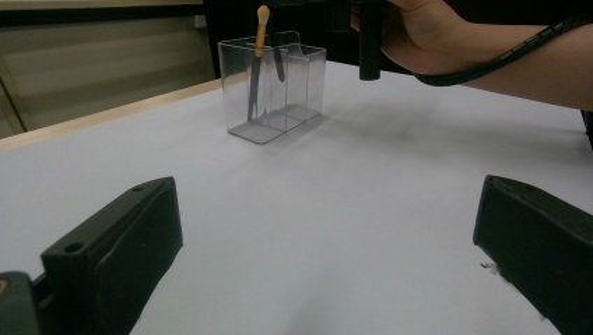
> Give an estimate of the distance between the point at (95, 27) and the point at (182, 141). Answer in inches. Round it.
Approximately 52 inches.
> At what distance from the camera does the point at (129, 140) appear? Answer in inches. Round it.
Approximately 13 inches.
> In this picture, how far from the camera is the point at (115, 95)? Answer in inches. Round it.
Approximately 57 inches.
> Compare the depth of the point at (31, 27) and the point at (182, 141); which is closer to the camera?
The point at (182, 141).
